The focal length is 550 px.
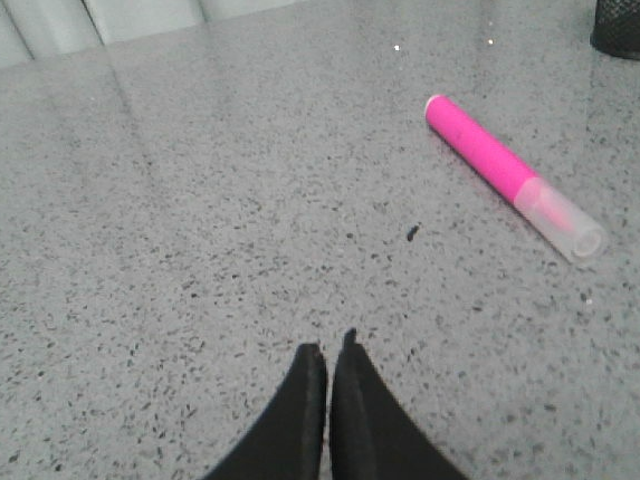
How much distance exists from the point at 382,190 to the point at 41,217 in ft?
0.59

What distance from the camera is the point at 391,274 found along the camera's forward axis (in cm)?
20.3

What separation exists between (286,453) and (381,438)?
1.4cm

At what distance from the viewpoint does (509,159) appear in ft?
0.74

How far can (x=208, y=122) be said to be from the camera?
35.5 centimetres

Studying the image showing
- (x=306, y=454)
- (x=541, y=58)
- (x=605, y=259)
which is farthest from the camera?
(x=541, y=58)

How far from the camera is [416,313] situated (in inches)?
7.29

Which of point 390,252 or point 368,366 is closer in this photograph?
point 368,366

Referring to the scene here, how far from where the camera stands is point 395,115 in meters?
0.31

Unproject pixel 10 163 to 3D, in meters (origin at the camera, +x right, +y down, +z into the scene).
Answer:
(-0.200, -0.050, 0.362)

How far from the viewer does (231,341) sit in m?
0.19

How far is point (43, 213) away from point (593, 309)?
26.6 cm

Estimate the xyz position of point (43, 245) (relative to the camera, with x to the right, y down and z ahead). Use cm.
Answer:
(-13.3, 0.2, 26.9)

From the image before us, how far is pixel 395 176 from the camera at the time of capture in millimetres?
258

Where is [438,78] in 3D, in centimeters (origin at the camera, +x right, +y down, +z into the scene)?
(7.4, -10.0, 34.0)

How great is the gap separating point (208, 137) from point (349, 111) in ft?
0.29

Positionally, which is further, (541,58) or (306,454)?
(541,58)

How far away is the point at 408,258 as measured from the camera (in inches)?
8.20

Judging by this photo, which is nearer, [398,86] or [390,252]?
[390,252]

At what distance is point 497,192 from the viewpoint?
232mm

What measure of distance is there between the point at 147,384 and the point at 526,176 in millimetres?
157

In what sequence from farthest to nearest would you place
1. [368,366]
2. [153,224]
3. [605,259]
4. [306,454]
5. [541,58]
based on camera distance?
[541,58] → [153,224] → [605,259] → [368,366] → [306,454]

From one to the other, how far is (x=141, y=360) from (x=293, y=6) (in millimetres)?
459
